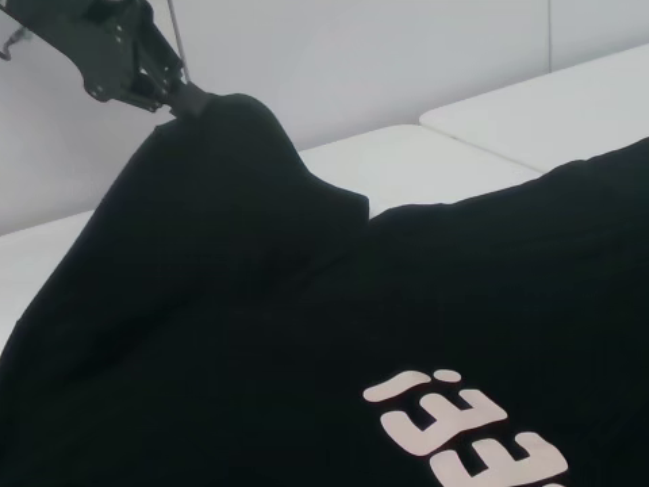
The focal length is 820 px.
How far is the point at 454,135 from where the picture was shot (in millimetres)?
745

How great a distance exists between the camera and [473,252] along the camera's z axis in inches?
20.49

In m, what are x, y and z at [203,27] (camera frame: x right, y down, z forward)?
(-0.104, -0.185, 0.715)

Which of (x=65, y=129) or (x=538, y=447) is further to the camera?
(x=65, y=129)

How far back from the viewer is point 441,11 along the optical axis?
805 mm

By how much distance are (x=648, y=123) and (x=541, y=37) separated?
0.690 feet

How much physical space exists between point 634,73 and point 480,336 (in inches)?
19.93

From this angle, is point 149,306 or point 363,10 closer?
point 149,306

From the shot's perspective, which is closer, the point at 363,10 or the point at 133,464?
the point at 133,464

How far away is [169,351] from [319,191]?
0.557 feet

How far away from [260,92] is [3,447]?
1.448ft

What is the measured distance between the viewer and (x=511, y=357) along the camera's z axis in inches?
16.22

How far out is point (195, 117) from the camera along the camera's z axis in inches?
21.69

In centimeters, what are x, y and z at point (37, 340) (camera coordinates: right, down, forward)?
(-16.1, 5.4, 46.0)

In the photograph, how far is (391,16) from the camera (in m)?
0.785

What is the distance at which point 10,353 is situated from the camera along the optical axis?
1.507 ft

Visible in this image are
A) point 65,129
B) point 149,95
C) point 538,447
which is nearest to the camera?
point 538,447

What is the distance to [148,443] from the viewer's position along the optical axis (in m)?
0.385

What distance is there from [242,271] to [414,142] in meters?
0.291

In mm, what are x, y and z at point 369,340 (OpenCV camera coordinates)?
(25, 53, 443)

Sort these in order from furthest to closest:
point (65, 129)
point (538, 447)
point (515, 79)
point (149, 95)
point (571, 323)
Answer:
1. point (515, 79)
2. point (65, 129)
3. point (149, 95)
4. point (571, 323)
5. point (538, 447)

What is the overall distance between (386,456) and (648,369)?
0.439 ft

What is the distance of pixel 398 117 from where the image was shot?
2.719ft
